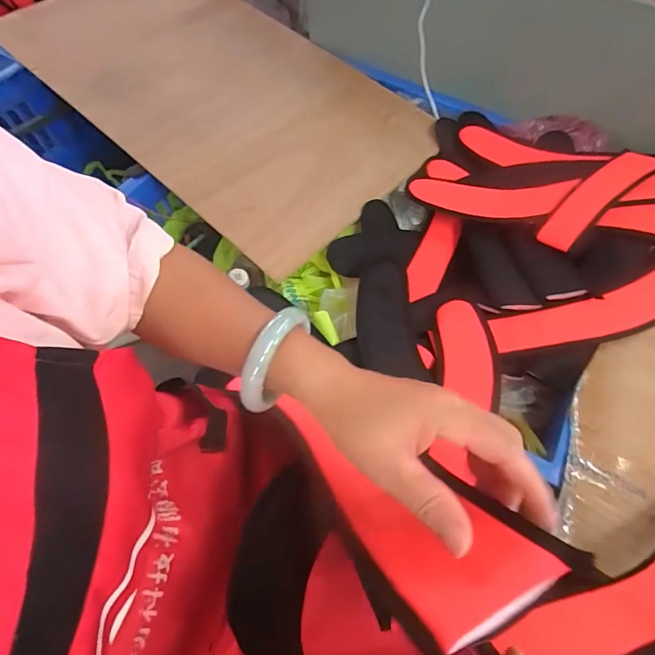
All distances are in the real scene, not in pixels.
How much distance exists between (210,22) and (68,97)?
353mm

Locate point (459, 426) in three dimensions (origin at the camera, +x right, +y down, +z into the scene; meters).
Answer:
(0.072, 0.053, 0.235)

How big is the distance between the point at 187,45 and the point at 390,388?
996 millimetres

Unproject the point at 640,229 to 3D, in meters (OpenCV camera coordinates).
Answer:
(0.495, -0.154, 0.636)

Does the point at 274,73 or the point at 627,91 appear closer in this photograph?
the point at 627,91

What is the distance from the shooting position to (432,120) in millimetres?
810

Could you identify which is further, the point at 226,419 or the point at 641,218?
the point at 641,218

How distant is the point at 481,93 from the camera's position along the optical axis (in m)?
0.875

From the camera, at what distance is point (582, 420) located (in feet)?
1.819

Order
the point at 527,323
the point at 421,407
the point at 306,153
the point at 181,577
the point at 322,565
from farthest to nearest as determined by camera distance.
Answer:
the point at 306,153
the point at 527,323
the point at 322,565
the point at 181,577
the point at 421,407

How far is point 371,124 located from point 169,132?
14.68 inches

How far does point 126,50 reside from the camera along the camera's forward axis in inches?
37.16

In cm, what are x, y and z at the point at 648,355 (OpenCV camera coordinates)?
(45.0, 3.9, 57.5)

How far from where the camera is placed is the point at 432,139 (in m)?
0.791

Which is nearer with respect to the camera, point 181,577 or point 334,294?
point 181,577

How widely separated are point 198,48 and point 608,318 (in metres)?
0.957

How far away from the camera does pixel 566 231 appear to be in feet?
2.173

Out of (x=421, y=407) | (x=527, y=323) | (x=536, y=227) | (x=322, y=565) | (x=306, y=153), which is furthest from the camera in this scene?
(x=306, y=153)

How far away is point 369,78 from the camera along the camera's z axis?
33.32 inches

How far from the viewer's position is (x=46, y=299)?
10.13 inches

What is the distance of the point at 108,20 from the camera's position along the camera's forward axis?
984mm

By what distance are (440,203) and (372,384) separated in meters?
0.560

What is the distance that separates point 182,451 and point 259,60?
2.733 ft
